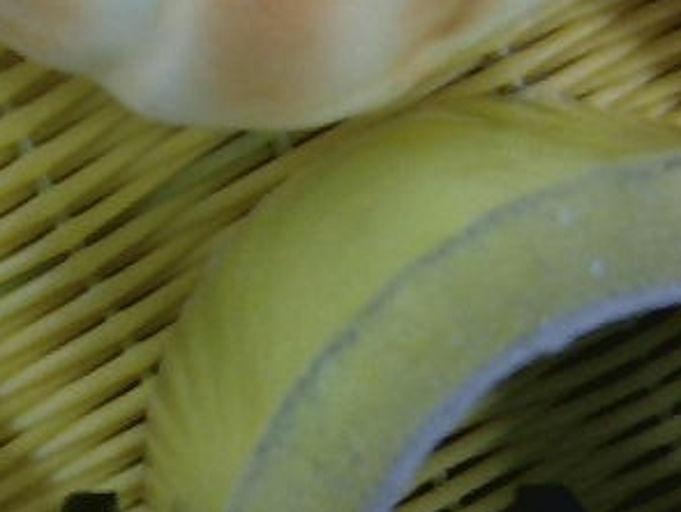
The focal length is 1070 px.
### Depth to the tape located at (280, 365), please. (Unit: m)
approximately 0.12 m

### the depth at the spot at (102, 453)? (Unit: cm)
approximately 16 cm

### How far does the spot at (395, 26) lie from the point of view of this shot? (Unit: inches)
approximately 5 in

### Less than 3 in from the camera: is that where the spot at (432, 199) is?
no

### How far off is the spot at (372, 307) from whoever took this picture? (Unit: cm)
approximately 11 cm

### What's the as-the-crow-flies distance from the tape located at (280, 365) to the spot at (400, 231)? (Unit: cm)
approximately 2 cm

